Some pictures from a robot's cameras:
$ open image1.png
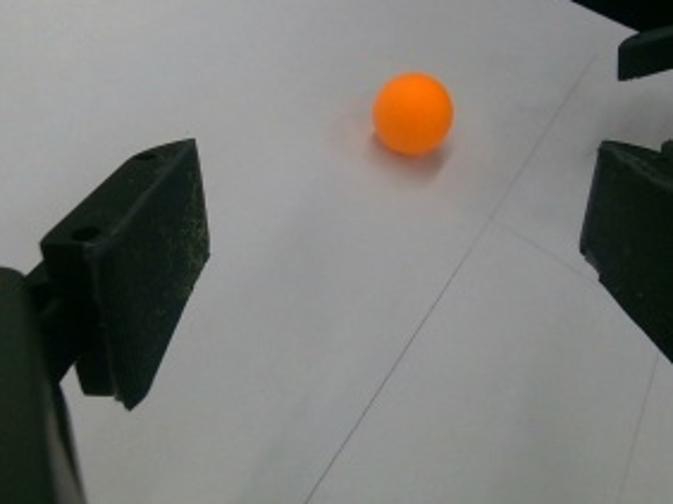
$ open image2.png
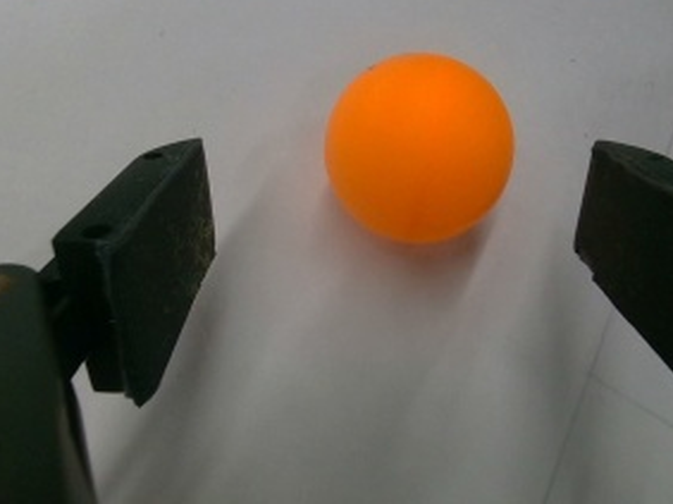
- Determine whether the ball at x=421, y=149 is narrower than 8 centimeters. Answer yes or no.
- Yes.
